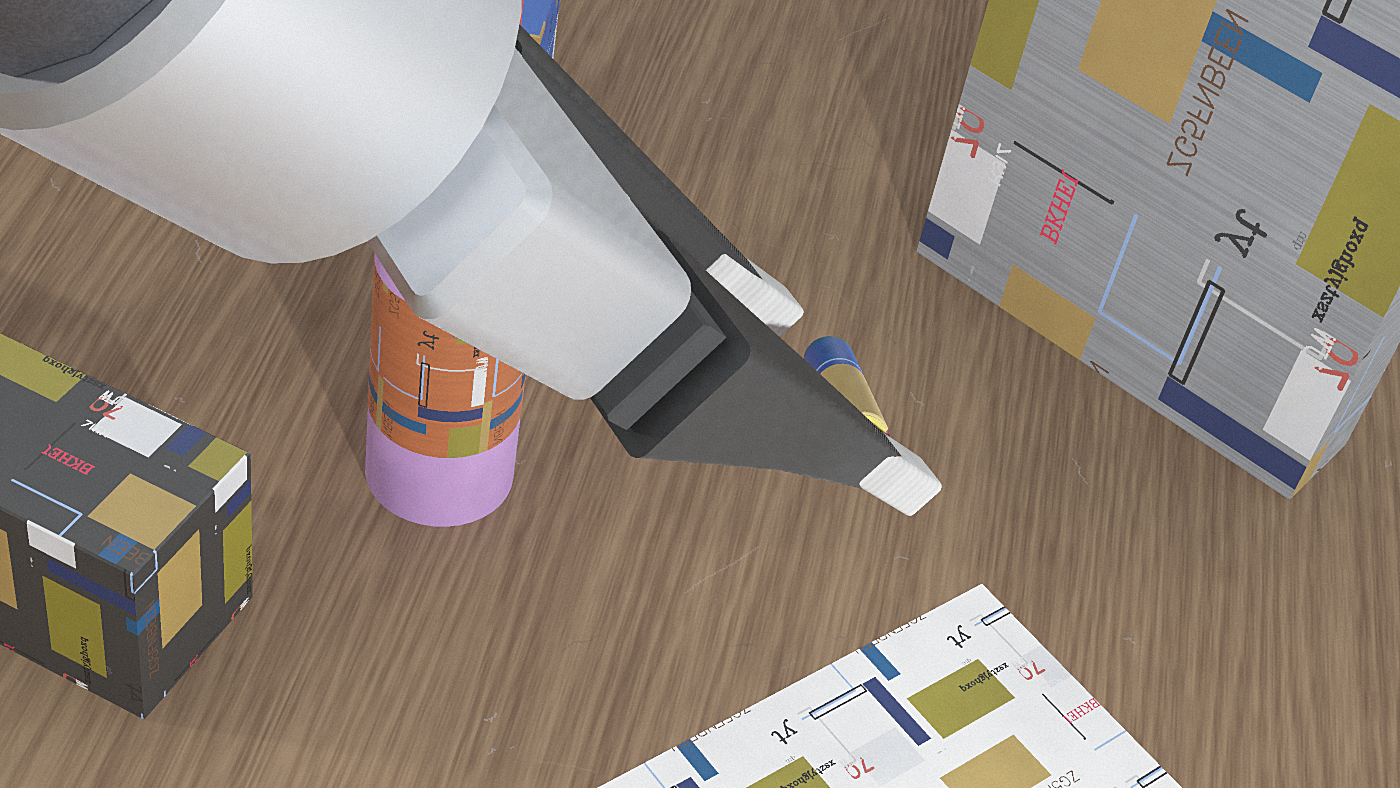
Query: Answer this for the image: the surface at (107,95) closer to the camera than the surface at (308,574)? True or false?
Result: True.
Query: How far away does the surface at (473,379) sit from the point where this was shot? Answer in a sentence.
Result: From where the picture was taken, the surface at (473,379) is about 76.0 cm away.
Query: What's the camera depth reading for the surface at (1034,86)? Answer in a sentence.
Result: From the lens, the surface at (1034,86) is about 88.3 cm away.
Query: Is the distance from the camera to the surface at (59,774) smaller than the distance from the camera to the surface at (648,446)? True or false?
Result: False.
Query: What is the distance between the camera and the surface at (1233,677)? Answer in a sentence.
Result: Measured from the camera, the surface at (1233,677) is 82.0 cm away.
